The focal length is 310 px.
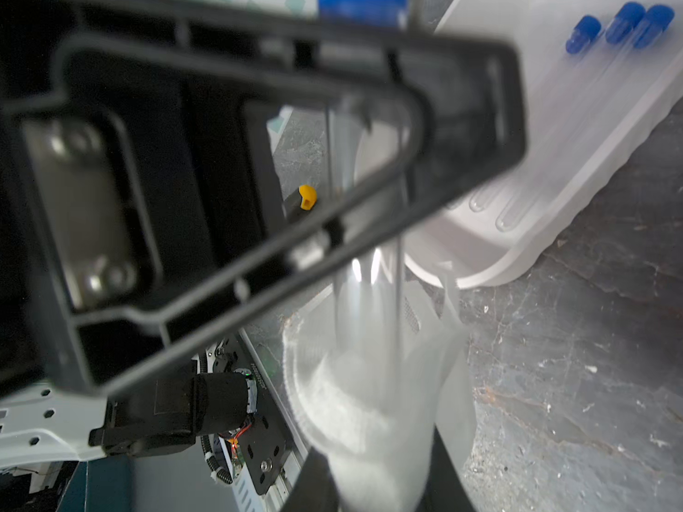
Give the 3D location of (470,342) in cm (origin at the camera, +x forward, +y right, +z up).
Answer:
(23.2, 10.1, -6.3)

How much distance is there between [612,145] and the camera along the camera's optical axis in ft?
0.474

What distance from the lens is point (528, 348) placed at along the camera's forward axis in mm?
202

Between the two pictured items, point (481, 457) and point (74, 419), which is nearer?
point (481, 457)

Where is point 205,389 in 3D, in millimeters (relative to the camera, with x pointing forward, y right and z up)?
(361, -147, -136)

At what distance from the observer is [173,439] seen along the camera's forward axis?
1.039ft

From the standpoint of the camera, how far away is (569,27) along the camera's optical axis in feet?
0.722

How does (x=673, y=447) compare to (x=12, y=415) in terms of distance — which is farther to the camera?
(x=12, y=415)

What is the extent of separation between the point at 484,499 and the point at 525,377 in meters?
0.082

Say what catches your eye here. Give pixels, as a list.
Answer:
- white cloth (366,407)

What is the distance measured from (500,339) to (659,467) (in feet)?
0.318

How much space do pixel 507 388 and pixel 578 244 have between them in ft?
0.341

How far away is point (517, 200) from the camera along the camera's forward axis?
224 mm

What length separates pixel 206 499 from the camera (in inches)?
17.41

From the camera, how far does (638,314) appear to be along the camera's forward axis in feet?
0.540

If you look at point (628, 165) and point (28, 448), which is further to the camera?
point (28, 448)

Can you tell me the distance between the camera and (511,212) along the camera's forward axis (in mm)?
226

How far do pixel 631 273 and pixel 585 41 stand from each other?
161mm
